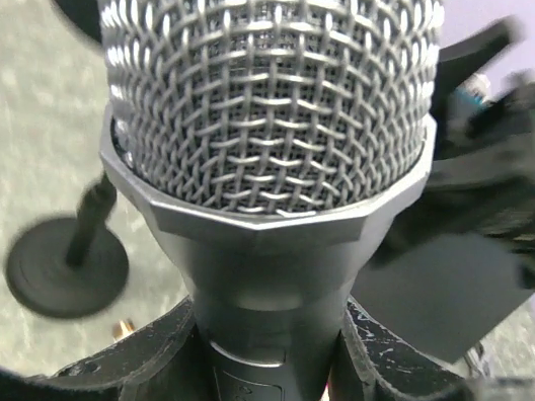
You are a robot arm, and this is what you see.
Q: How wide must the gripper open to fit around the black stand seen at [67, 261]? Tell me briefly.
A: The black stand seen at [67, 261]: about 10.6 centimeters.
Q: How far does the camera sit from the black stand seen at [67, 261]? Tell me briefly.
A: Approximately 41.1 centimeters.
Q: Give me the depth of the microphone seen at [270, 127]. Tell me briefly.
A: About 5.8 centimeters.
